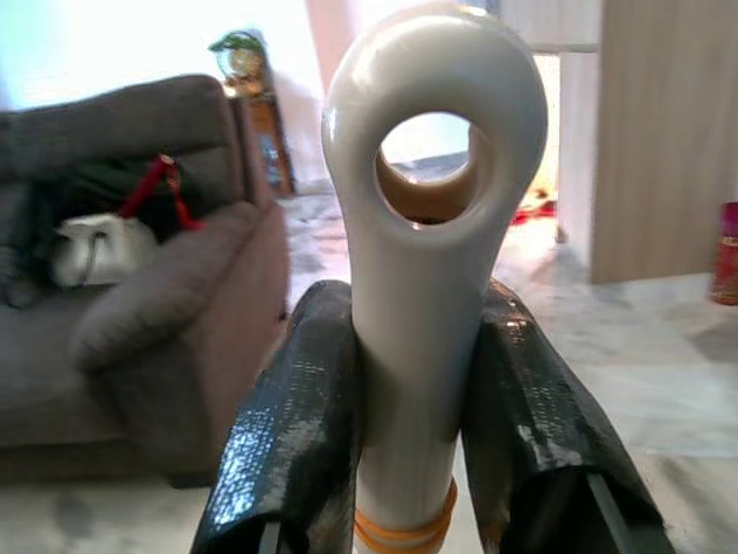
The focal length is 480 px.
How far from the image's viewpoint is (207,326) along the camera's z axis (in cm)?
101.4

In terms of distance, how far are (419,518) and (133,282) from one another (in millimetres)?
1059

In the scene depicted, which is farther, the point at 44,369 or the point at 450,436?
the point at 44,369

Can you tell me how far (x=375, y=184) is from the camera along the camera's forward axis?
0.064m

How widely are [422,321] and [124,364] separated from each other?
1.034 meters

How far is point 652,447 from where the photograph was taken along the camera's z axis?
1.082 m

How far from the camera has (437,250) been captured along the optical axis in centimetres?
6.5

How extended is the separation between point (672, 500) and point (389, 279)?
3.925 feet

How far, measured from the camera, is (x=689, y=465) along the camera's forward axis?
1.032 meters

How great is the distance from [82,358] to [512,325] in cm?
106.6

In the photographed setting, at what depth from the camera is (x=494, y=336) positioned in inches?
3.09

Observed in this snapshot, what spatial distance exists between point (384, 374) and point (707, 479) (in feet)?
4.077

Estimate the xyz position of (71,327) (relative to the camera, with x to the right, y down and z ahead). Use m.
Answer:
(-0.684, 0.117, 1.091)

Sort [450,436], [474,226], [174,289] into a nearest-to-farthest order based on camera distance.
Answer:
[474,226]
[450,436]
[174,289]

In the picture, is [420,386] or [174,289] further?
[174,289]

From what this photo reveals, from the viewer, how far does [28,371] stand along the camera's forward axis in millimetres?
1024

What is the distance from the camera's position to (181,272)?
101.3 centimetres

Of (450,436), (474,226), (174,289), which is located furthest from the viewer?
(174,289)

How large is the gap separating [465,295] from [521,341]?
0.015 meters

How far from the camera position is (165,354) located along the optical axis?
3.114ft

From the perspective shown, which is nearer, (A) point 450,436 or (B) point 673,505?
(A) point 450,436

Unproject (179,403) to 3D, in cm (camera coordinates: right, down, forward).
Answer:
(-40.5, 27.0, 101.3)

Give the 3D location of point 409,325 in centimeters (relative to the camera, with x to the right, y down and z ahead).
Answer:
(0.6, 0.7, 6.8)
